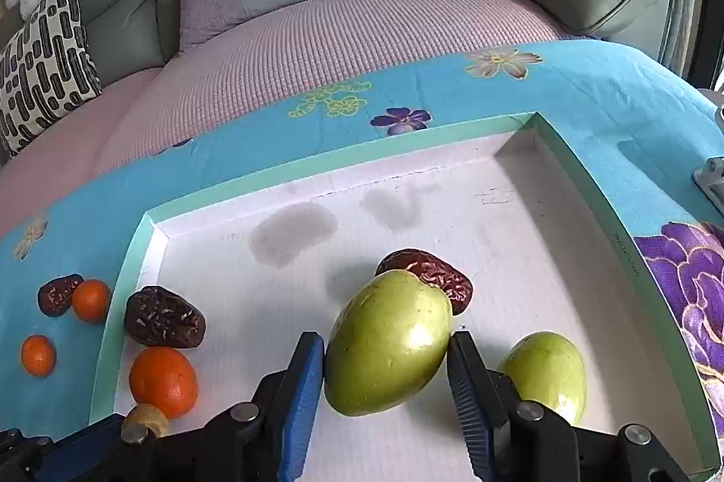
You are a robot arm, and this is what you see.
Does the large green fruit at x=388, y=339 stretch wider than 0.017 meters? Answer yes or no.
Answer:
Yes.
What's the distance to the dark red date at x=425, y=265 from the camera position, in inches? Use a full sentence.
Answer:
The estimated depth of the dark red date at x=425, y=265 from the camera is 6.5 inches.
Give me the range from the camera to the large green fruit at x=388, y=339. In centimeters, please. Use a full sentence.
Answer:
The camera is separated from the large green fruit at x=388, y=339 by 10.8 centimeters.
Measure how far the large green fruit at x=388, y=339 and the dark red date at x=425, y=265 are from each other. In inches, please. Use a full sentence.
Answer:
The 3D distance between the large green fruit at x=388, y=339 and the dark red date at x=425, y=265 comes to 2.5 inches.
